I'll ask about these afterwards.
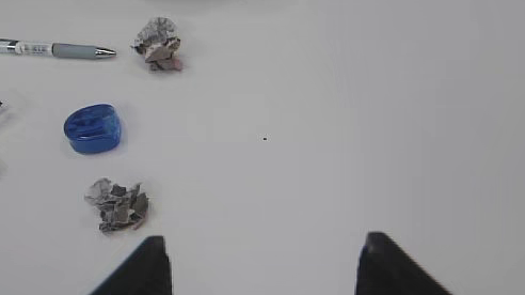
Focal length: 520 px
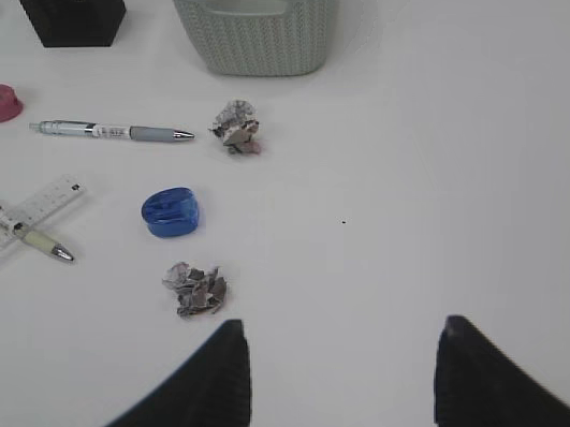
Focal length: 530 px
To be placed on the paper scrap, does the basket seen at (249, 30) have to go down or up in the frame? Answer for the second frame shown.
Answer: down
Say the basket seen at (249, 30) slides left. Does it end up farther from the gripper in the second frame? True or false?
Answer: true
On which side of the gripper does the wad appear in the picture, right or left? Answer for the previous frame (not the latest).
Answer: left
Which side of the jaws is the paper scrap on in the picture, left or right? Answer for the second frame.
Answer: left
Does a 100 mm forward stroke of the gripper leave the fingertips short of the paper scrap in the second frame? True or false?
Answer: true
